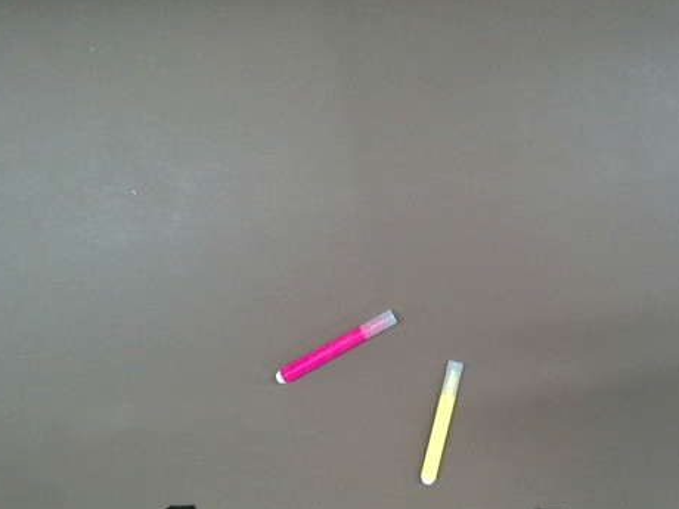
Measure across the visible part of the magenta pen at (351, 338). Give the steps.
Real size ≈ 13.3 cm
Endpoints: (276, 380), (393, 316)
Size in pixels = sqrt((393 - 276)^2 + (380 - 316)^2) = 133 px
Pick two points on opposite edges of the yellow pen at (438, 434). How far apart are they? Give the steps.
Real size ≈ 13.4 cm
Endpoints: (426, 484), (457, 361)
Size in pixels = sqrt((457 - 426)^2 + (484 - 361)^2) = 127 px
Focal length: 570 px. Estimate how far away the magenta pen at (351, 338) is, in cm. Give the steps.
Depth = focal length * real size / size in pixels = 570 * 13.3 / 133 = 57.0 cm
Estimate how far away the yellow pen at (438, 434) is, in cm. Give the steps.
Depth = focal length * real size / size in pixels = 570 * 13.4 / 127 = 60.1 cm
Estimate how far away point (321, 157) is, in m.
0.552
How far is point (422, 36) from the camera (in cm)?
54.2
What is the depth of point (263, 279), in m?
0.564
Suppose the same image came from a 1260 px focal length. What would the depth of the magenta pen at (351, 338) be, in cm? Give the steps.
Depth = focal length * real size / size in pixels = 1260 * 13.3 / 133 = 126.0 cm
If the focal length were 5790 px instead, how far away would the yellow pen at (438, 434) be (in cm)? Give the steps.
Depth = focal length * real size / size in pixels = 5790 * 13.4 / 127 = 610.9 cm
